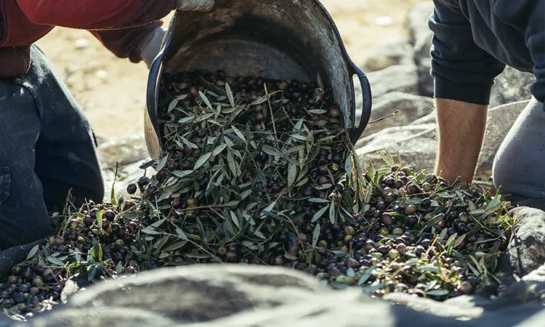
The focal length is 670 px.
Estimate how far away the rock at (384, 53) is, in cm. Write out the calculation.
Opposite edges: (365, 59), (413, 50)
Actual span: about 37.1 cm
Span in the image = sqrt((413 - 365)^2 + (59 - 50)^2) = 49 px
Distance from the camera = focal length * actual span / span in the image = 670 * 37.1 / 49 = 507.3 cm
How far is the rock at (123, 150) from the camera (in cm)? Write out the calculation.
Opposite edges: (99, 156), (145, 143)
Actual span: about 28.4 cm
Span in the image = sqrt((145 - 99)^2 + (156 - 143)^2) = 48 px
Distance from the camera = focal length * actual span / span in the image = 670 * 28.4 / 48 = 396.4 cm
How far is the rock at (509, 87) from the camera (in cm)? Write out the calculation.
Opposite edges: (490, 94), (530, 94)
Actual span: about 23.6 cm
Span in the image = 530 - 490 = 40 px
Distance from the camera = focal length * actual span / span in the image = 670 * 23.6 / 40 = 395.3 cm
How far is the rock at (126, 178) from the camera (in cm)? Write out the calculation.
Opposite edges: (102, 173), (155, 173)
Actual span: about 28.1 cm
Span in the image = 155 - 102 = 53 px
Distance from the camera = focal length * actual span / span in the image = 670 * 28.1 / 53 = 355.2 cm
